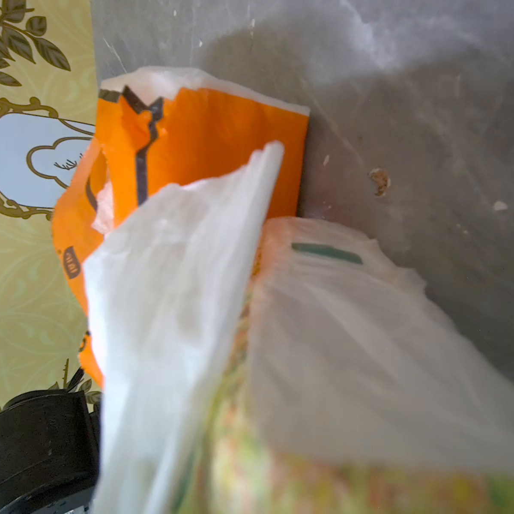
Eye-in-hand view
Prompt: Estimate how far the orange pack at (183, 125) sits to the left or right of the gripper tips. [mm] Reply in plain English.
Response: Taken left-right from the claw, the orange pack at (183, 125) is located 40 millimetres left.

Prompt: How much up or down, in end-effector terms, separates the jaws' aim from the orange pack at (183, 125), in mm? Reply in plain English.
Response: In the gripper frame, the vertical correction needed to align with the orange pack at (183, 125) is 82 millimetres up.

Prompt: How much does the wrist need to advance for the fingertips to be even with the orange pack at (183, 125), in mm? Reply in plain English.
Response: The forward distance from the fingertips along the gripper's pointing direction to the orange pack at (183, 125) is 44 millimetres.

